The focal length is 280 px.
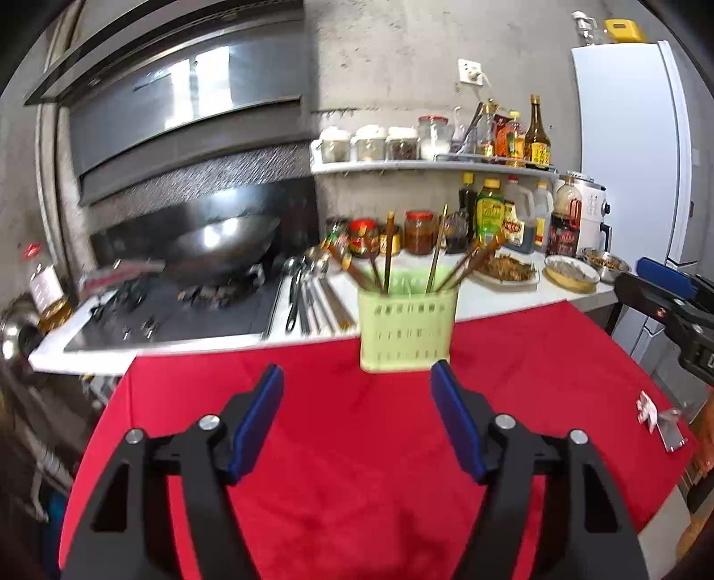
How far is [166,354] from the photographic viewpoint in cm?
45.2

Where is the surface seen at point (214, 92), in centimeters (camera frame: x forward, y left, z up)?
(51.8, 38.9, 57.3)

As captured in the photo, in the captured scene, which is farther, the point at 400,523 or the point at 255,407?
the point at 400,523

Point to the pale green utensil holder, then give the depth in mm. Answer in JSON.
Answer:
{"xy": [408, 332], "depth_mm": 377}

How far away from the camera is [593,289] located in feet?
1.831

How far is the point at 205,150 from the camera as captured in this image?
61.5 centimetres

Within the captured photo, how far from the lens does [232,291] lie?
623mm

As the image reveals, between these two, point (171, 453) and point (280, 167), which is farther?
point (280, 167)

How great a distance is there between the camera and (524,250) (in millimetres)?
794

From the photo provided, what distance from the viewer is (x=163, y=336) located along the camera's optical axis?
501 mm

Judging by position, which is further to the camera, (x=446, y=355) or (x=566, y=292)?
(x=566, y=292)

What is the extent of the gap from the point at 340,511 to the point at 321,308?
41.6 centimetres

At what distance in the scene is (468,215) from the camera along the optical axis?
0.800 meters

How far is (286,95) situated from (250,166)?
0.781 feet

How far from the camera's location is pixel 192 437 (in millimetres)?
64

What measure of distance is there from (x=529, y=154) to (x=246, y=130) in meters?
0.856

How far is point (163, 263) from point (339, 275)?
0.437 m

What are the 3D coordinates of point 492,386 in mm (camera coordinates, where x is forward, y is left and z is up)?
(353, -199, -125)

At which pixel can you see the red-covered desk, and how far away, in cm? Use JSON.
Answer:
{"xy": [347, 445], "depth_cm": 29.7}
